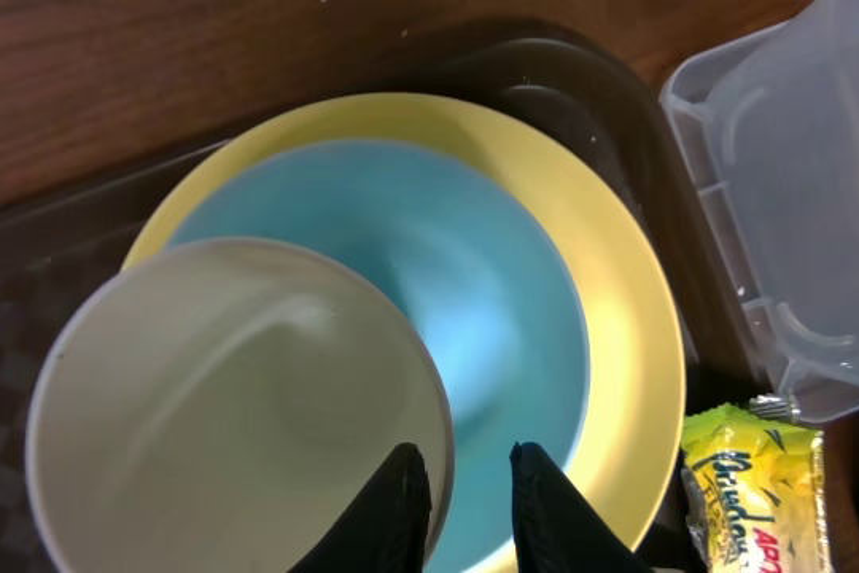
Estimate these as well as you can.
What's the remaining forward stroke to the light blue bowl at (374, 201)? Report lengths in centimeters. Roughly 7.6 cm ahead of the tips.
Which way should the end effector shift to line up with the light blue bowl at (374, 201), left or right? I'm going with left.
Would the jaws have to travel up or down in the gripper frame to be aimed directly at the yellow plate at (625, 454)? To aim directly at the yellow plate at (625, 454), the end effector must shift, in its own frame, down.
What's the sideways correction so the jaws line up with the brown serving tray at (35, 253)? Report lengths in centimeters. About 14.6 cm to the left.
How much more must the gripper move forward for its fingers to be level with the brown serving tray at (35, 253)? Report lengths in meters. Roughly 0.092 m ahead of the tips.
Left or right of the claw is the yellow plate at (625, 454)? I'd say right.
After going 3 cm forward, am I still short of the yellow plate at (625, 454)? Yes
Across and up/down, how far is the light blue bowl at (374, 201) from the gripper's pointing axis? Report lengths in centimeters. Move 2.5 cm to the left and 2.8 cm up.
